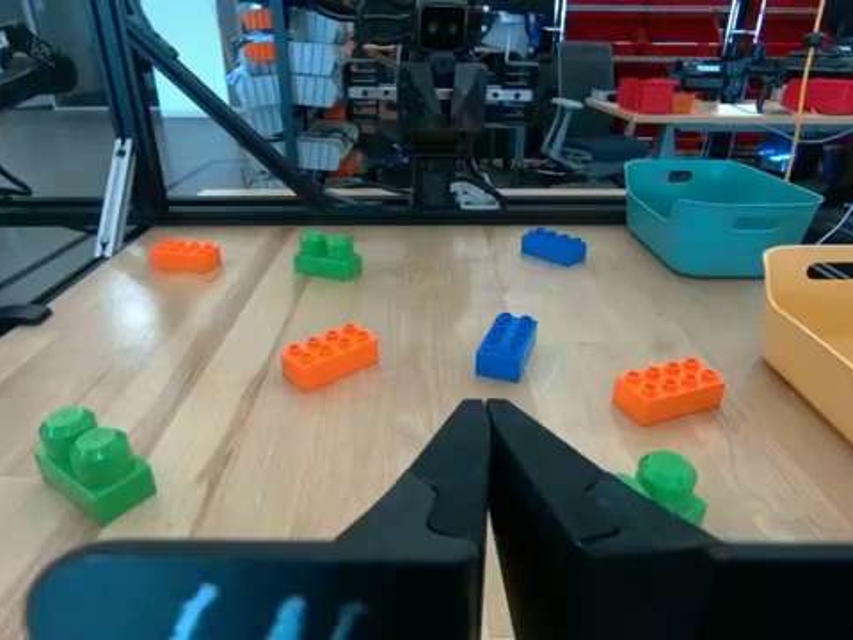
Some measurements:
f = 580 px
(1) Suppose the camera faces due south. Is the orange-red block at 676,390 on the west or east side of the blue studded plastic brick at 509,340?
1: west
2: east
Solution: 1: west
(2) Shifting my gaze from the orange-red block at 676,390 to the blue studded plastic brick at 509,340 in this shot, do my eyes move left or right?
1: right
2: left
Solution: 2: left
